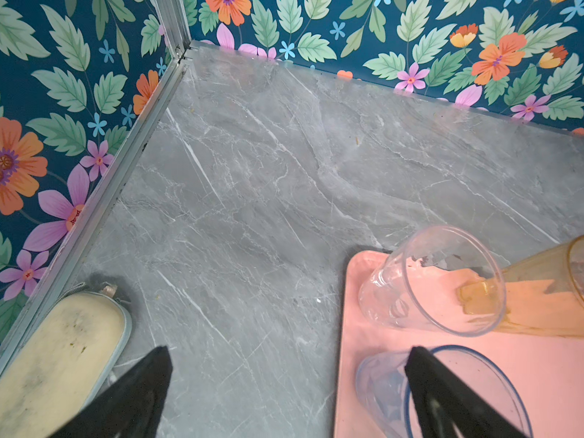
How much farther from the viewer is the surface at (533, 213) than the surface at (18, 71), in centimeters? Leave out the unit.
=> 13.0
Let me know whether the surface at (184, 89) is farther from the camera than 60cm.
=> No.
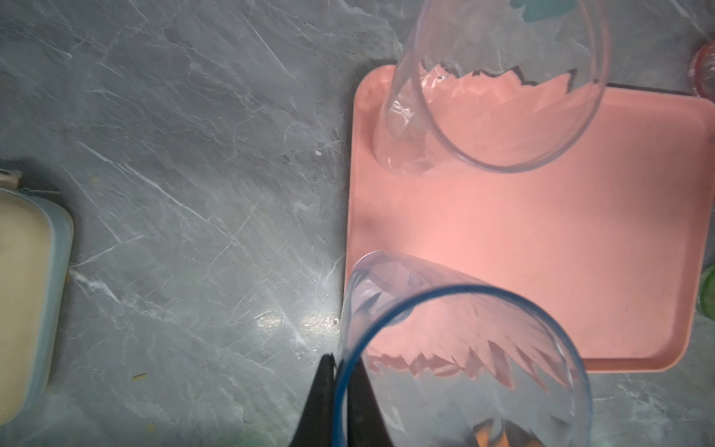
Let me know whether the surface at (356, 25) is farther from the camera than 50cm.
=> No.
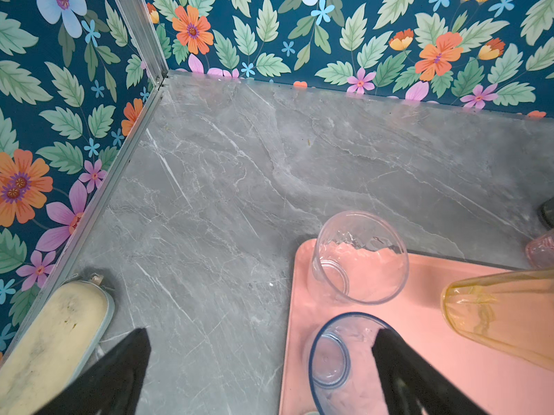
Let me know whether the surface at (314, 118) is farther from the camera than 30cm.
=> Yes.
